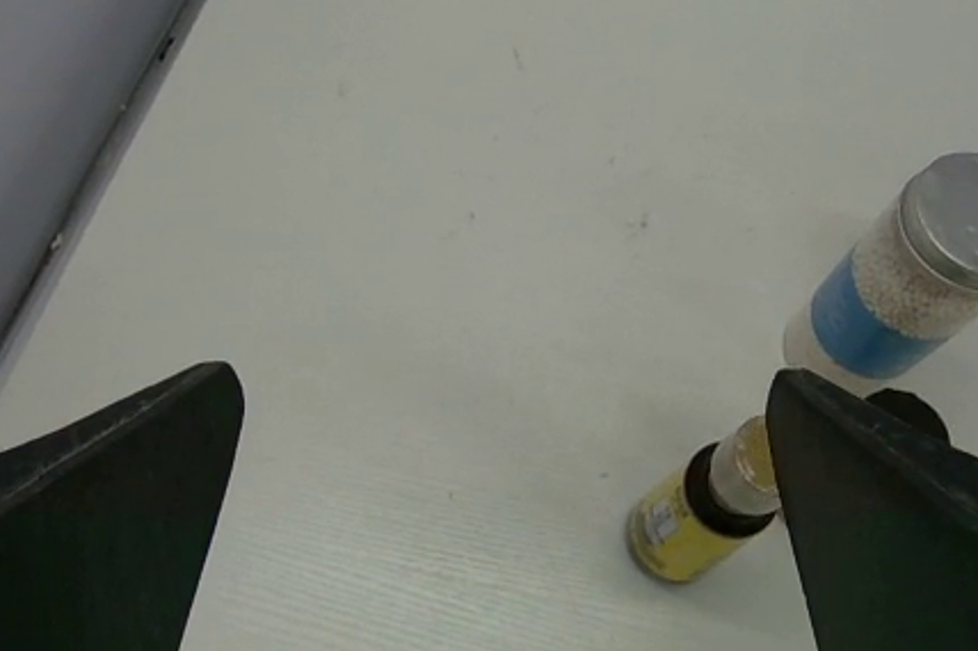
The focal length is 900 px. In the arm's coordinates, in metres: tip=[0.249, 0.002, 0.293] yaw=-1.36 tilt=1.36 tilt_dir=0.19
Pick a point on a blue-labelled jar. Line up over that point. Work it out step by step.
Blue-labelled jar: pixel (965, 234)
Going straight down, the gripper lands at: (464, 609)
Offset right in the image: about 0.180 m
Offset up in the image: about 0.117 m
Image right, in the arm's axes = (cos(yaw), sin(yaw)) = (cos(-1.36), sin(-1.36)) = (0.209, -0.978)
Image up, in the arm's axes = (-sin(yaw), cos(yaw)) = (0.978, 0.209)
Move = offset right * image right + offset up * image up = 0.180 * (0.209, -0.978) + 0.117 * (0.978, 0.209) = (0.152, -0.152) m
Target = tip + move = (0.249, 0.002) + (0.152, -0.152) = (0.401, -0.150) m
Distance to move = sqrt(0.152^2 + (-0.152)^2) = 0.215 m
Already lined up (within 0.02 m)? 0.215 >= 0.02, so no
